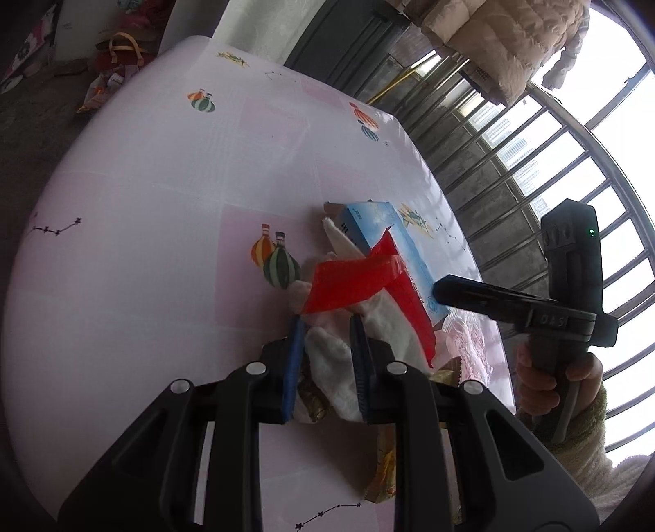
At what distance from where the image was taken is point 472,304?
151 millimetres

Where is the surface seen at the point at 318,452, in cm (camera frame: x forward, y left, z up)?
(12.9, 0.7, -12.5)

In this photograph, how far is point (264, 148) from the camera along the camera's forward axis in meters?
0.240

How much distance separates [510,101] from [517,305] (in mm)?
969

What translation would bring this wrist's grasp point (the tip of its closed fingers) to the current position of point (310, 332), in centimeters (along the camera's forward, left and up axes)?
(-0.2, 0.9, -0.3)

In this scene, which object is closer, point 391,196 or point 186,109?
point 186,109

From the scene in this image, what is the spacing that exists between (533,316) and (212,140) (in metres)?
0.299

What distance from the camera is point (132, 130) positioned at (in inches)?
6.04

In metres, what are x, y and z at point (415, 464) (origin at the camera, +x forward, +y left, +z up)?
(0.041, -0.020, -0.047)

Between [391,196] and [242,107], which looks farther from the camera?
[391,196]

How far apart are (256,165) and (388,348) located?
0.204m

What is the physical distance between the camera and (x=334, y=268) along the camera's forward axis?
139 millimetres

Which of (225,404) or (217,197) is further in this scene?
(217,197)

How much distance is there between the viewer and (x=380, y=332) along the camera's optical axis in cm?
13.3

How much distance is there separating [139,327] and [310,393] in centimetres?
10.3

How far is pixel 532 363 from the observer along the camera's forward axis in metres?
0.147

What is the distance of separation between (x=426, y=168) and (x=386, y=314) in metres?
0.458

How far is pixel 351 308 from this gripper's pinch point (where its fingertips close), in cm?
1.7

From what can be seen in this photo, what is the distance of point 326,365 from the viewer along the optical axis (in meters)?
0.121

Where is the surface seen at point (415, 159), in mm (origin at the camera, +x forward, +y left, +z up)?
(487, -185, 218)

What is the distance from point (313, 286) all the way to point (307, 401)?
6.4 centimetres

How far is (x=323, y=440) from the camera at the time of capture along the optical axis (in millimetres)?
136

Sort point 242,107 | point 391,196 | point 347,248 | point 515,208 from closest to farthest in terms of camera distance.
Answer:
point 347,248
point 242,107
point 391,196
point 515,208

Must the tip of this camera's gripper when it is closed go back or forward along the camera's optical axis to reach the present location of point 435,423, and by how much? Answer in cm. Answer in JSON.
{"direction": "back", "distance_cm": 7.8}

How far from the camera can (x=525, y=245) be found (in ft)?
2.507

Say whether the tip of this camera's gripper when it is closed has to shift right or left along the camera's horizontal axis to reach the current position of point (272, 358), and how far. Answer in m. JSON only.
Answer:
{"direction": "left", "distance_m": 0.021}

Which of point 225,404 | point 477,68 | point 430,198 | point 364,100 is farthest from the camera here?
point 364,100
